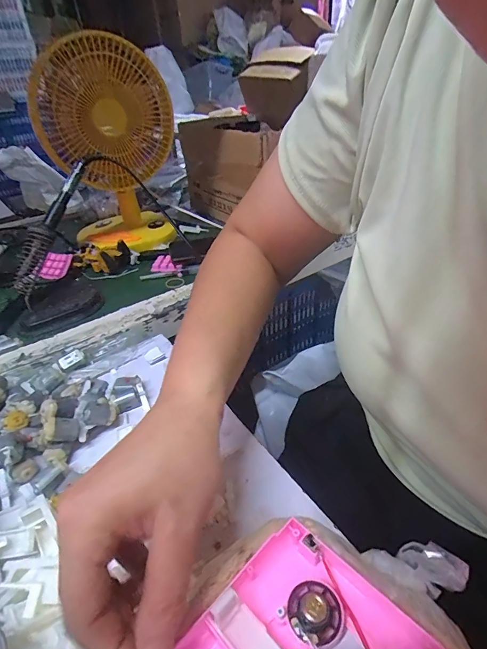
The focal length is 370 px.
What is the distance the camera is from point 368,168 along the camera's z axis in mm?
238

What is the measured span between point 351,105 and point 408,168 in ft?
0.190

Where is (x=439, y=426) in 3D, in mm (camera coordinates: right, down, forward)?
(115, 59, 215)

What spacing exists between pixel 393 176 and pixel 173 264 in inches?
17.74

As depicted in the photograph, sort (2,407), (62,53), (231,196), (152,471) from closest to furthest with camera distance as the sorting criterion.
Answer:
(152,471)
(2,407)
(62,53)
(231,196)

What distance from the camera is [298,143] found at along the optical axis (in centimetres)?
28.3

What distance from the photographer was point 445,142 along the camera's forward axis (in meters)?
0.194

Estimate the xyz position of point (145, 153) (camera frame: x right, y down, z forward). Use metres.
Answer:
(-0.176, -0.309, 0.662)

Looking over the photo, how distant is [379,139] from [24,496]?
36.9 cm

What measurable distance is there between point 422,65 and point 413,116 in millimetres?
25

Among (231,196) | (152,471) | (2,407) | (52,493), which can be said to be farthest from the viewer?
(231,196)

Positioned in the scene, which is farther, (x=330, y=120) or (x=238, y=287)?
(x=238, y=287)

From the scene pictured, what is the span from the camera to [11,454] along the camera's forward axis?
0.984 feet

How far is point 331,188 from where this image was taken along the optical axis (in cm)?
27.5

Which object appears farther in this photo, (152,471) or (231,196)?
(231,196)

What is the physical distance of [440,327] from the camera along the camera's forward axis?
202 mm

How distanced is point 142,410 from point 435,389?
0.901 feet

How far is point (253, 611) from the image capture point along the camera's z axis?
7.91 inches

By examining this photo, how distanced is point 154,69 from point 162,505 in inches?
26.61

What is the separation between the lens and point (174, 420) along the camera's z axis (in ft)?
0.660

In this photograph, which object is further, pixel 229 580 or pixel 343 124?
pixel 343 124

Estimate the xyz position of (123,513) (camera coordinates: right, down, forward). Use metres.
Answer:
(-0.055, 0.087, 0.169)

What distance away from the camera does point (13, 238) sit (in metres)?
0.756
